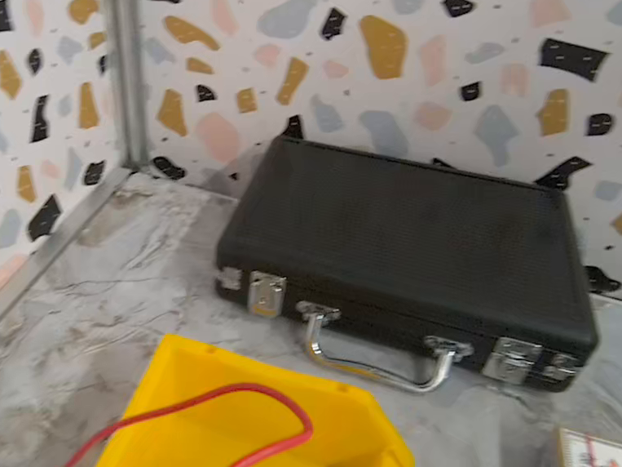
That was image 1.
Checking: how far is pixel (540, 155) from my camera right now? Depth: 59.5 cm.
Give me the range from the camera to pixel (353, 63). I'd estimate 58.7 cm.
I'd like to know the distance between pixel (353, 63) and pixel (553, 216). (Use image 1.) I get 23.0 cm.
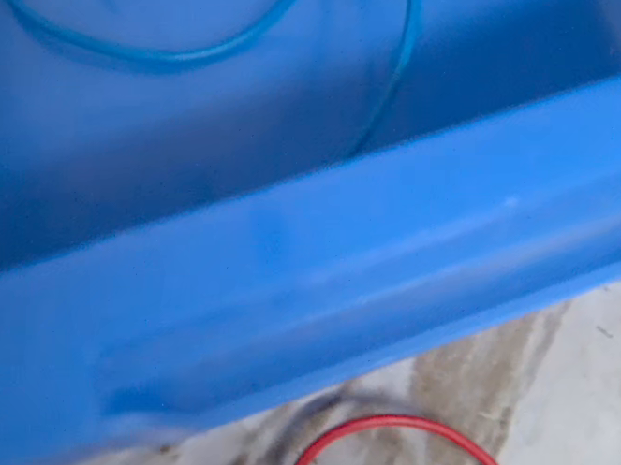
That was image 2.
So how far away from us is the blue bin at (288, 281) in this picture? About 5.2 cm.
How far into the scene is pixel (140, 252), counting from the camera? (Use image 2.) Roughly 5.2 cm.
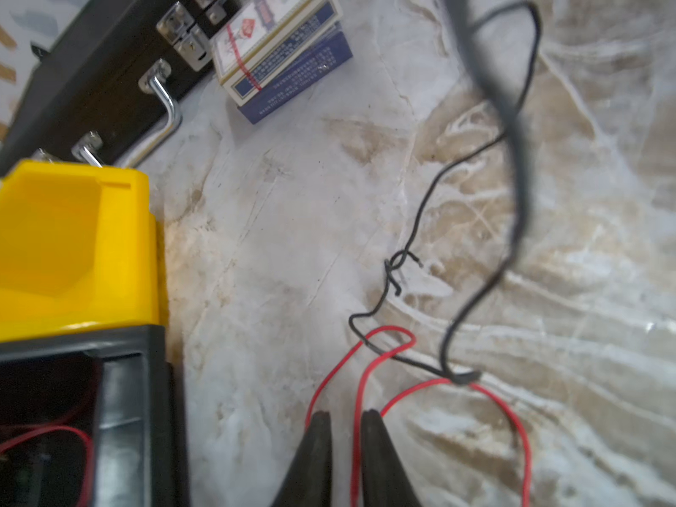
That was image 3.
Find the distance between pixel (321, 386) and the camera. 13.1 cm or so.
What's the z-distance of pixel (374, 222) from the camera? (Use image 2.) About 5.5 cm.
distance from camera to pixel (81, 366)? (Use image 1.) Roughly 41.8 cm from the viewpoint.
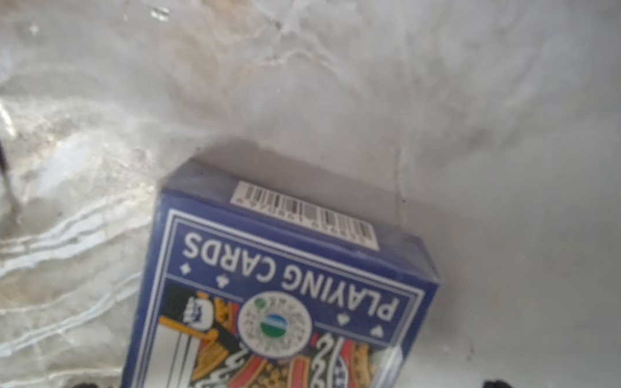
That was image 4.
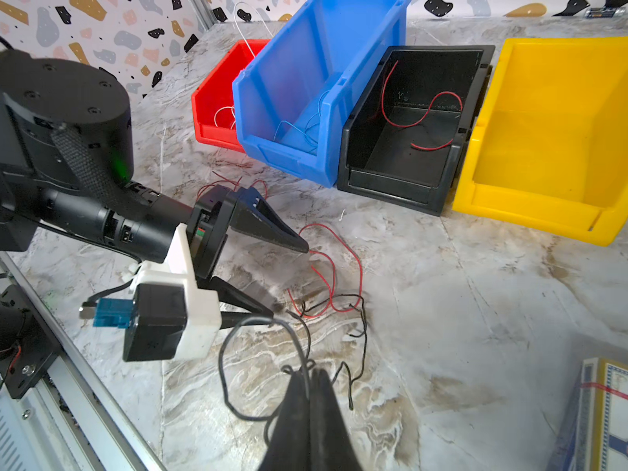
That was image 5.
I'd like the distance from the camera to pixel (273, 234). I'd estimate 22.9 cm.
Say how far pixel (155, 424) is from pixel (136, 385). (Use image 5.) roughly 5.3 cm
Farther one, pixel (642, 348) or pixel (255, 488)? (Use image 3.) Pixel (255, 488) lies farther out.
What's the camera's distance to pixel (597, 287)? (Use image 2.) I'd estimate 11.5 cm.
